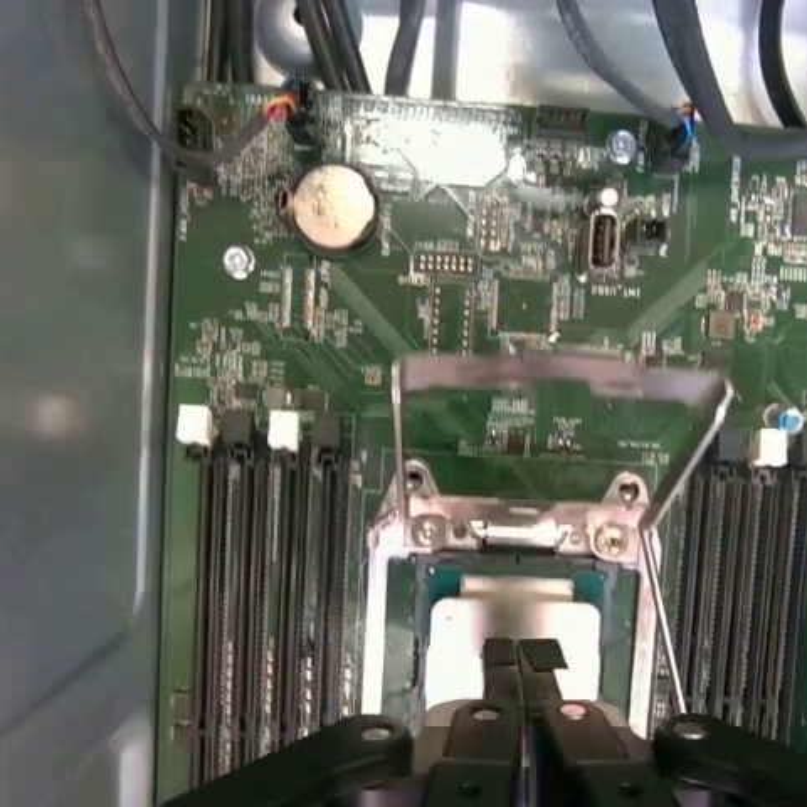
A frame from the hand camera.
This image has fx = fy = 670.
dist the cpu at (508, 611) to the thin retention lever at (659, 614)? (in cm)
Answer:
4.3 centimeters
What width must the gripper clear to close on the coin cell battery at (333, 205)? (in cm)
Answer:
2.2 centimeters
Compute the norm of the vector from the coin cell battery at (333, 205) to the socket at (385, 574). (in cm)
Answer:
9.3 centimeters
